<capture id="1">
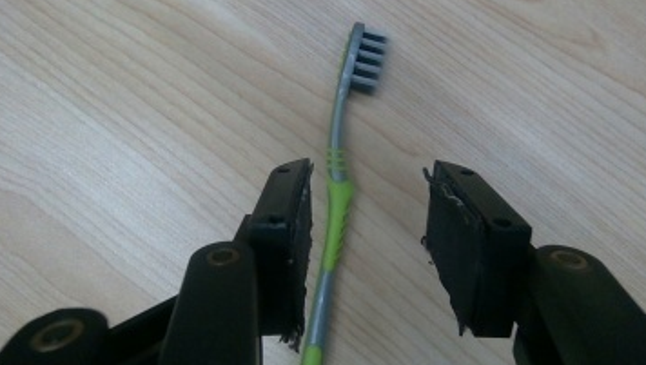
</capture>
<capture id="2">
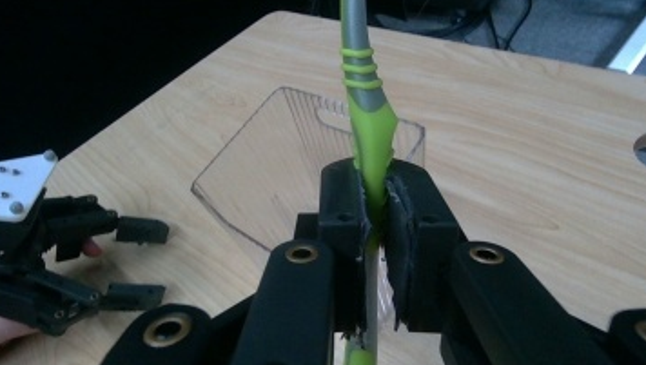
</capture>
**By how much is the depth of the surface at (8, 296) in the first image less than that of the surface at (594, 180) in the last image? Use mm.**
111 millimeters

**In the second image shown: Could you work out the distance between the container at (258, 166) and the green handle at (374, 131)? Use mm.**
184 millimeters

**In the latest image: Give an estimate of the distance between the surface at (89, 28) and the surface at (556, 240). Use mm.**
1066 millimeters

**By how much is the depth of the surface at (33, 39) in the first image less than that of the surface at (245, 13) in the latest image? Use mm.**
1065 millimeters

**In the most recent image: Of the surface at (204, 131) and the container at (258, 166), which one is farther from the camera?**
the surface at (204, 131)

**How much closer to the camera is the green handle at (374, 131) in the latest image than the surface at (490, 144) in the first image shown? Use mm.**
83 millimeters

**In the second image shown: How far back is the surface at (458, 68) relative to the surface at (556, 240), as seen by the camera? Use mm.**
151 millimeters

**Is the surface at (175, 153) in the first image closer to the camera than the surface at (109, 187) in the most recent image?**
yes

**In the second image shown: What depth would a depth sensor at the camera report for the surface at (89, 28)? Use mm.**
940 millimeters

